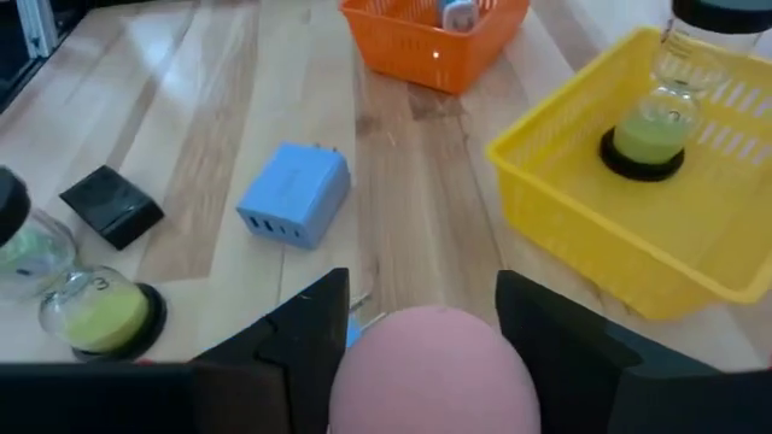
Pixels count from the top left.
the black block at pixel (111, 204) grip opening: 3.4 cm
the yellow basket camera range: 20.7 cm
